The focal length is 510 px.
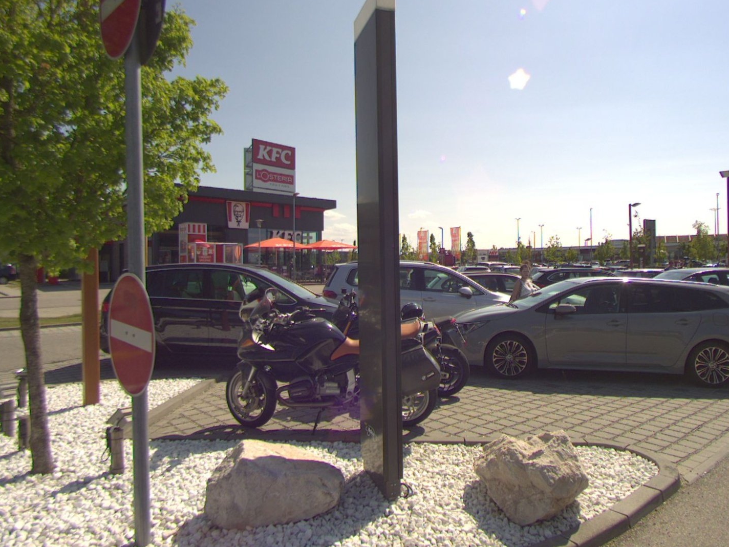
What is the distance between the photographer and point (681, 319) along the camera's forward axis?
267 inches

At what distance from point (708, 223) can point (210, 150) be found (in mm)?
77405

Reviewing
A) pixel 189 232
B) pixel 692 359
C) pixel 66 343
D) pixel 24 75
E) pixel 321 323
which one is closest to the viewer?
pixel 24 75

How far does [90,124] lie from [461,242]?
208 feet

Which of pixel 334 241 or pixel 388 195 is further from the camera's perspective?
pixel 334 241

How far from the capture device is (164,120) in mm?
3306

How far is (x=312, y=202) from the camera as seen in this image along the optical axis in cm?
4138

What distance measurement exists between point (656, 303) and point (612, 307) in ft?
2.94

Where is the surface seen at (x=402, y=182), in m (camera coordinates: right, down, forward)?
(0.23, -0.54, 3.14)

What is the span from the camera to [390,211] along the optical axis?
10.1ft

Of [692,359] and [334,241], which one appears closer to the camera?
[692,359]

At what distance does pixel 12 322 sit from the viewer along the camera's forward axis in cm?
1339

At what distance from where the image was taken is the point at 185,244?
30.6m

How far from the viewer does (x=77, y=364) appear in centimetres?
808

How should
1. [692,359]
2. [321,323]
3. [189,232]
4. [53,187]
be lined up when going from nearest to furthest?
[53,187] < [321,323] < [692,359] < [189,232]

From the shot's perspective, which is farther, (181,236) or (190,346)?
(181,236)

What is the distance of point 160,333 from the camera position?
297 inches

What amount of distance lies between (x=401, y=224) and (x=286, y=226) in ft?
128

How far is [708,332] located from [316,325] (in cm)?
544

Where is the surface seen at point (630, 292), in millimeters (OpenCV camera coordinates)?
(3686, 246, 6965)

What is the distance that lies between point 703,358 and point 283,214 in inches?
1441

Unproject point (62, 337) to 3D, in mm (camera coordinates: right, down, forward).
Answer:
(-6549, 1323, 11210)

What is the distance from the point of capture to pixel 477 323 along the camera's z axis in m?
7.18
